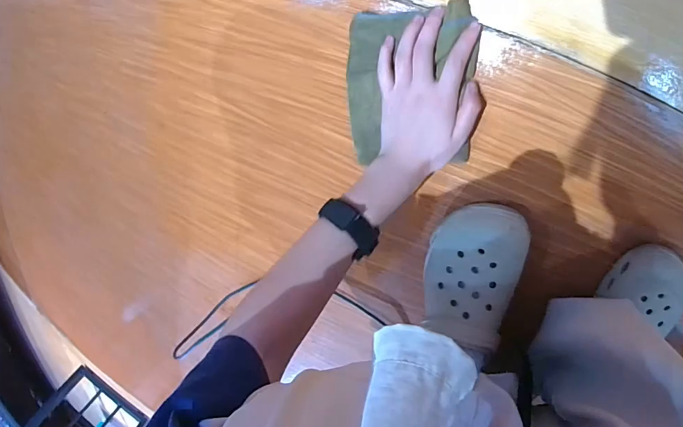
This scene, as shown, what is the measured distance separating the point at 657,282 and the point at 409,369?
332 mm

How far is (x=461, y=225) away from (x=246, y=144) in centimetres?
28.2

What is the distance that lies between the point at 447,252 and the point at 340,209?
0.121m

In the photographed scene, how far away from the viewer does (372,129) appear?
0.428 metres

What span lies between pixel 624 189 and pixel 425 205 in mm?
211

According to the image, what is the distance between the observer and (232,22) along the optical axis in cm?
46.2

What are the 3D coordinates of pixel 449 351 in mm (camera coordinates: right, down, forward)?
(41, 54, 158)

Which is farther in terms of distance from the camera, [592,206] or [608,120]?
[592,206]

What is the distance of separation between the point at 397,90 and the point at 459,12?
0.091 meters

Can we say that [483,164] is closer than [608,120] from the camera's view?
No

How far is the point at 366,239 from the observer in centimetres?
38.6

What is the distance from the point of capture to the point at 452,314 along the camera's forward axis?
0.418 meters

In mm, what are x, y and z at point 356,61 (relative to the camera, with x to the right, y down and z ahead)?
(10, -148, 404)

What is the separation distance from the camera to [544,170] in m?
0.382

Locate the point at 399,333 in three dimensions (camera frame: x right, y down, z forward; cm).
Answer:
(2.3, 4.9, 17.0)

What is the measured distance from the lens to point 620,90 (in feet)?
1.040

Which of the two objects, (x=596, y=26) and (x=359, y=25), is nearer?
(x=596, y=26)

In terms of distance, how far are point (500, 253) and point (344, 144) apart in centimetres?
20.0

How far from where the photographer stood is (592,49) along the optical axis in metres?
0.314

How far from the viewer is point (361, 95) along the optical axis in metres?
0.420

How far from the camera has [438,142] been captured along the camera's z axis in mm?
377
